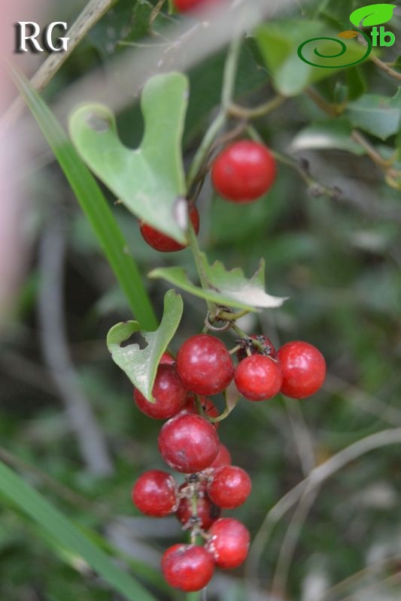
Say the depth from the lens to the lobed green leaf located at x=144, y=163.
25cm
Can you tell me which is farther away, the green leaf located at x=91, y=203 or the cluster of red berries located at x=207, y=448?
the green leaf
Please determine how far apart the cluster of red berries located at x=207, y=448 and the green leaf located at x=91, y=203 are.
10cm
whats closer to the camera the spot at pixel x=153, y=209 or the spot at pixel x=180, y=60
the spot at pixel x=153, y=209
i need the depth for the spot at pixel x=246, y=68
34cm
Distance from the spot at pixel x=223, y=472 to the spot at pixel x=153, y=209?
10cm
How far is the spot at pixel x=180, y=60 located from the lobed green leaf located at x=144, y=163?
10cm
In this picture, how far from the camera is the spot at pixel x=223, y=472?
31cm
